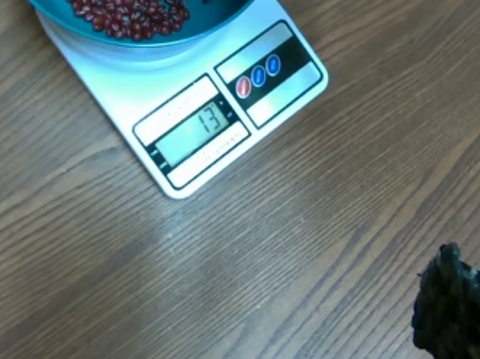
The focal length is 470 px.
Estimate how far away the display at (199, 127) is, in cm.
33.3
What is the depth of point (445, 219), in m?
0.36
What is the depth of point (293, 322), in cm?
33.1
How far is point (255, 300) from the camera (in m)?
0.33
